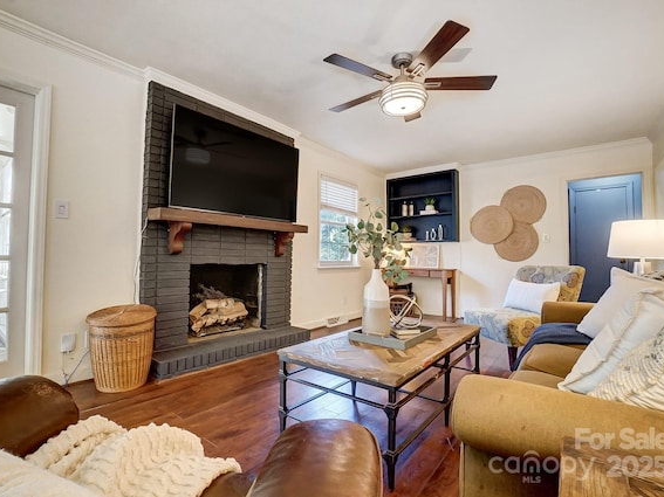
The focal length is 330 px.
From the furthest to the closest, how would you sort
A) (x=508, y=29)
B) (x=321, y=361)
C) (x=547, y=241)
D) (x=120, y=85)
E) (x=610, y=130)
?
(x=547, y=241) > (x=610, y=130) > (x=120, y=85) > (x=508, y=29) > (x=321, y=361)

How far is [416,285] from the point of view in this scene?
5.41 metres

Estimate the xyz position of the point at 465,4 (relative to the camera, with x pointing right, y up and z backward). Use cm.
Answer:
(76, 139, -188)

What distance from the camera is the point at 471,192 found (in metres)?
5.00

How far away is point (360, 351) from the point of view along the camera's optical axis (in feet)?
5.41

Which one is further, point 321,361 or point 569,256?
point 569,256

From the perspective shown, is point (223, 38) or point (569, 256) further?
point (569, 256)

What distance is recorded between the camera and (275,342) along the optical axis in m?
3.20

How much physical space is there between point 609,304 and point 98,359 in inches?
122

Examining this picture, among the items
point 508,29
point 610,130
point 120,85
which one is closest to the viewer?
point 508,29

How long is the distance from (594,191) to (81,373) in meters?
6.15

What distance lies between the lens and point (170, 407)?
199cm

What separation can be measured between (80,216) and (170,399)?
1.45m

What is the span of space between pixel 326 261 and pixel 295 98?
7.18ft

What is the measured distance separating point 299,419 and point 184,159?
211 centimetres

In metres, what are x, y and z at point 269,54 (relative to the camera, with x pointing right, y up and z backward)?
(-0.45, 1.40, -2.33)

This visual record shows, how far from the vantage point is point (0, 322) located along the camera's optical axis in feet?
6.69

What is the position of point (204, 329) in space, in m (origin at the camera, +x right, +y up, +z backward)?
(-1.26, -0.79, -3.15)

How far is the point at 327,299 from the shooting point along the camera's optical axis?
447cm

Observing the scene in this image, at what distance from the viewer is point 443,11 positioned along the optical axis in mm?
1933

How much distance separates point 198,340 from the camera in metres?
2.93

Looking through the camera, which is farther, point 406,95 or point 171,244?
point 171,244

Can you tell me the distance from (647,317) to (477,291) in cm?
401
